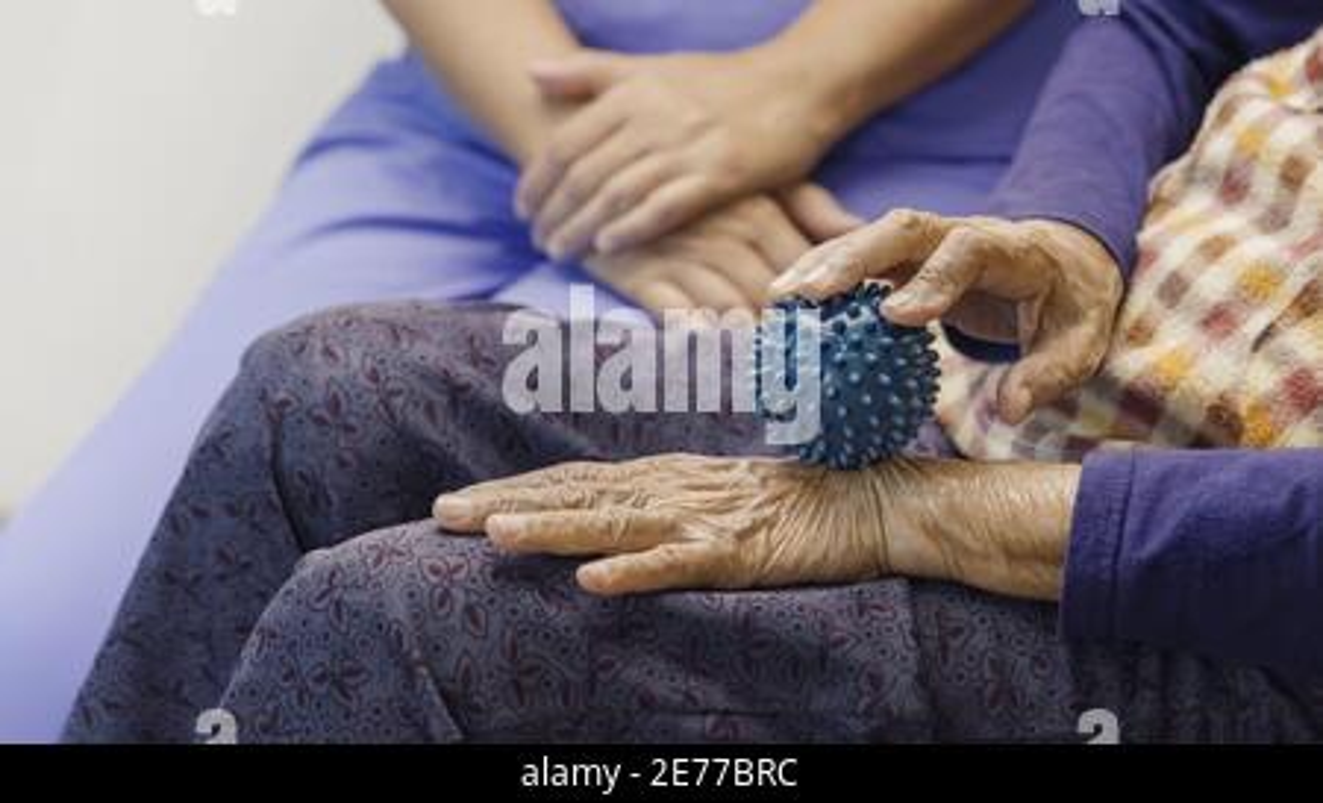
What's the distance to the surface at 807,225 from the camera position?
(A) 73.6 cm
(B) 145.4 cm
B
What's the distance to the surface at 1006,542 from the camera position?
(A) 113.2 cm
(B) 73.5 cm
A
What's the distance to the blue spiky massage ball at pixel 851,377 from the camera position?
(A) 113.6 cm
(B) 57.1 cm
A
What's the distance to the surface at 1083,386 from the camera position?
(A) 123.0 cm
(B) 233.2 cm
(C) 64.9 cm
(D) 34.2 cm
A
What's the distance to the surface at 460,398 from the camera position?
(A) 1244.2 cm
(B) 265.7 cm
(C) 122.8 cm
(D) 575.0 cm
C
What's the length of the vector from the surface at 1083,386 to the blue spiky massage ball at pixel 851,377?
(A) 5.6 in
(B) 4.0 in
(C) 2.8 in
A
